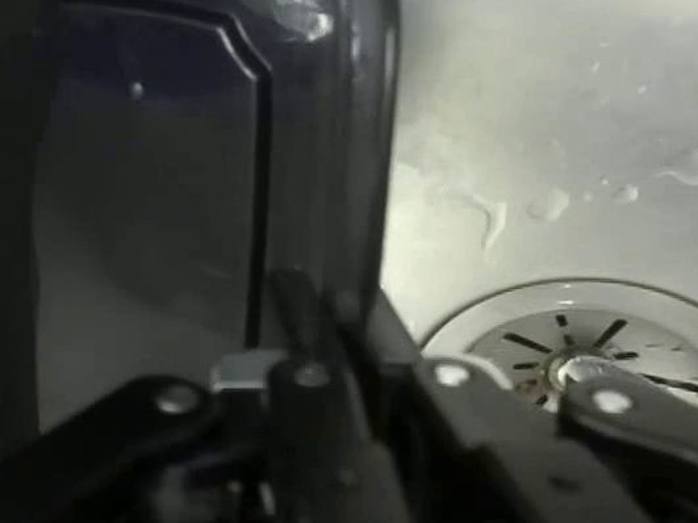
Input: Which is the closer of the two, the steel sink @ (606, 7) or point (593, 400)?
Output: Point (593, 400), I think.
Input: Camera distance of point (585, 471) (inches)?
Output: 4 inches from the camera.
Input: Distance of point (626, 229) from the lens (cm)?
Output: It's 29 centimeters away.
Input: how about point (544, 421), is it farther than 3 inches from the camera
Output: yes
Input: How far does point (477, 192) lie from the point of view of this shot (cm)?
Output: Maybe 29 centimeters.
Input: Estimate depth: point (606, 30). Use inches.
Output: It's 10 inches away.
